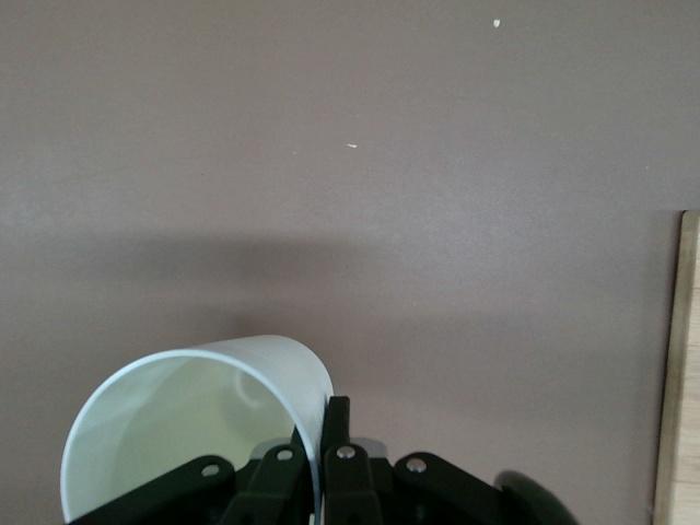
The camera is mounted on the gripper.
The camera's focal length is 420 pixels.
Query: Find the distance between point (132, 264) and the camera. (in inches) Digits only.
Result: 11
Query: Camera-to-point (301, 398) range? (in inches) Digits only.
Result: 6
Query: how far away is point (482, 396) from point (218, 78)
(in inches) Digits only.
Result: 11
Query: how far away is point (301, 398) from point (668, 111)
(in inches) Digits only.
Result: 12
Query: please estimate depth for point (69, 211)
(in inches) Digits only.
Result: 11
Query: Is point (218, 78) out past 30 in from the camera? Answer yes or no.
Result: no
